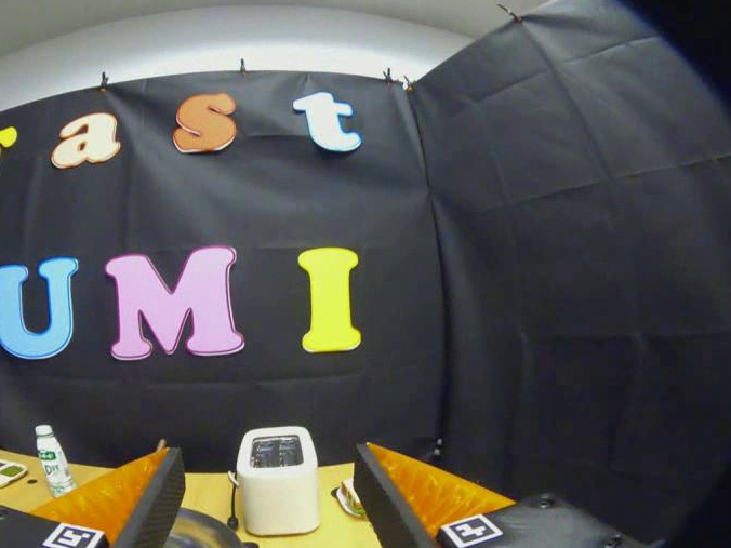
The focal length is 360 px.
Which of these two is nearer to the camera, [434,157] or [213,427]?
[213,427]

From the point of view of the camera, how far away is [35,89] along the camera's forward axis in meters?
0.726

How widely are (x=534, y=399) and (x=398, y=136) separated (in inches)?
41.11

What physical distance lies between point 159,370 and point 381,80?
4.801 feet

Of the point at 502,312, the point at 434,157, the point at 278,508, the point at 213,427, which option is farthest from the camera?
the point at 434,157

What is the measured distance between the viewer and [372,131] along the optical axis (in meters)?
1.153

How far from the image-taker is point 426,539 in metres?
0.064

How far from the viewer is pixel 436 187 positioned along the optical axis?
1.149 meters

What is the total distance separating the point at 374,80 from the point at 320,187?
689 mm

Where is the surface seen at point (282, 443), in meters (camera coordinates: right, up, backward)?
(-0.129, -0.340, -0.537)

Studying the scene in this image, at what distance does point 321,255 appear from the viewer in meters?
0.984

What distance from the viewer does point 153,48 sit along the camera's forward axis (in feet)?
3.232

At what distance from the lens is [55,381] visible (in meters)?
0.624

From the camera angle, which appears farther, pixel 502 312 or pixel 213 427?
pixel 502 312

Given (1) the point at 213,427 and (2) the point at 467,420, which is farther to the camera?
(2) the point at 467,420

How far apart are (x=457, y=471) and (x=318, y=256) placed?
89.5 centimetres

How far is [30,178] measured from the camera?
2.218ft

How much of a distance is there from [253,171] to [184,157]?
223mm

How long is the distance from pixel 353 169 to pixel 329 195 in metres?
0.143

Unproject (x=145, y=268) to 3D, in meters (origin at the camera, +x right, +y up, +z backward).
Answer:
(-0.582, 0.025, -0.800)

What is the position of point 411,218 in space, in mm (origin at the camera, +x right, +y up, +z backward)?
(154, 199, -1112)

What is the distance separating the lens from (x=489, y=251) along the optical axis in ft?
3.220

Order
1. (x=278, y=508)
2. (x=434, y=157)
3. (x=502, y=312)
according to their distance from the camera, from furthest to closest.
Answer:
(x=434, y=157) > (x=502, y=312) > (x=278, y=508)
